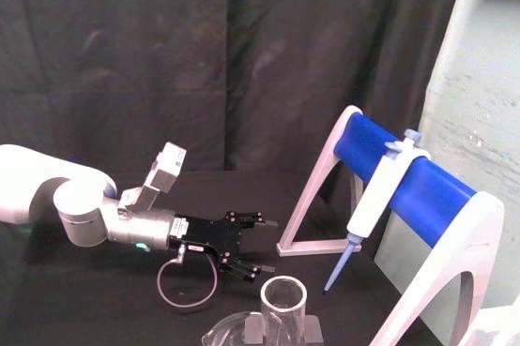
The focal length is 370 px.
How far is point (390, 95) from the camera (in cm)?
89.2
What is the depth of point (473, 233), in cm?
33.9
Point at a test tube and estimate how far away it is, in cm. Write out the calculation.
Location: (282, 292)
Opposite edges: (263, 339), (303, 339)
Span in the image = 303 − 263 = 40 px
Real span ≈ 1.5 cm
Distance from the camera = focal length × real span / span in the image = 370 × 1.5 / 40 = 13.9 cm
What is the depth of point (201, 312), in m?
0.54
